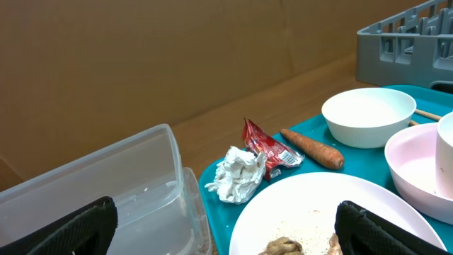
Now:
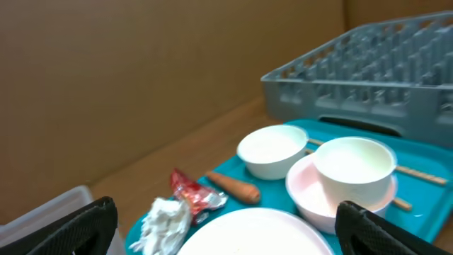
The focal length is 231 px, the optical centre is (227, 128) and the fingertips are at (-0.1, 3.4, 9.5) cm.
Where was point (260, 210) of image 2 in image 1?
[341, 176]
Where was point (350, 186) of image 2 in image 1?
out of view
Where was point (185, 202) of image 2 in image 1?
[262, 154]
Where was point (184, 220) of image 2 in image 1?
[259, 172]
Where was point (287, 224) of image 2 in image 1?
[376, 197]
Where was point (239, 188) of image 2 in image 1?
[319, 150]
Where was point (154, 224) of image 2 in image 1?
[228, 170]
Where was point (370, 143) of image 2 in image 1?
out of view
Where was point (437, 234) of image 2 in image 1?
out of view
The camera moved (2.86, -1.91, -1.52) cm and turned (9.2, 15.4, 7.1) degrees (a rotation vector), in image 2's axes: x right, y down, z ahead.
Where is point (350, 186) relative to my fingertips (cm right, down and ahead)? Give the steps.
Match in image 1: out of view, so can't triangulate
Depth by eye ≈ 22.0 cm
Right of the camera = (x − centre x) × depth ÷ focal length = (350 − 227) × 22.0 ÷ 231 = 11.7 cm
Down from the camera = (y − centre y) × depth ÷ focal length = (186 − 128) × 22.0 ÷ 231 = 5.5 cm
Offset = (right, down, depth) − fingertips = (11.7, 5.5, 22.0) − (-0.1, 3.4, 9.5) = (11.8, 2.1, 12.5) cm
Is that point where the fingertips would close? no
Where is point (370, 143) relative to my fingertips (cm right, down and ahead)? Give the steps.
Match in image 1: out of view, so can't triangulate
Depth by eye ≈ 26.0 cm
Right of the camera ≈ 16.3 cm
Down from the camera ≈ 1.7 cm
Offset = (right, down, depth) − fingertips = (16.3, 1.7, 26.0) − (-0.1, 3.4, 9.5) = (16.4, -1.7, 16.5) cm
Is that point where the fingertips would close? no
